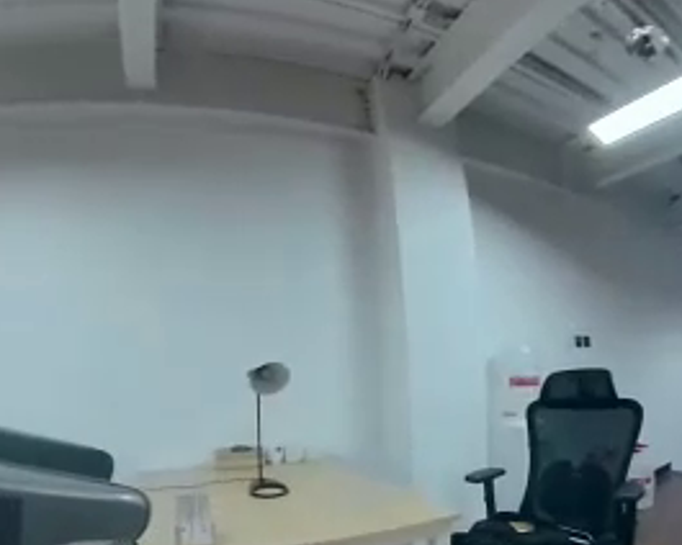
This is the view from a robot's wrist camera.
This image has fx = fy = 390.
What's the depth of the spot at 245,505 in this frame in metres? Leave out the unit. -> 1.05
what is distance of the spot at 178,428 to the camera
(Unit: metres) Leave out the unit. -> 1.57
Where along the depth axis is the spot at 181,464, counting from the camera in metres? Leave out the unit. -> 1.53
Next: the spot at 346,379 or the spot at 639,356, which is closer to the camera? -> spot at 346,379
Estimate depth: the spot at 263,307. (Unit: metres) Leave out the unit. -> 1.88
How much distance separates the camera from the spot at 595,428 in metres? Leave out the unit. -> 1.38
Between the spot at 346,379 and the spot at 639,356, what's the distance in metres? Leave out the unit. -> 2.82
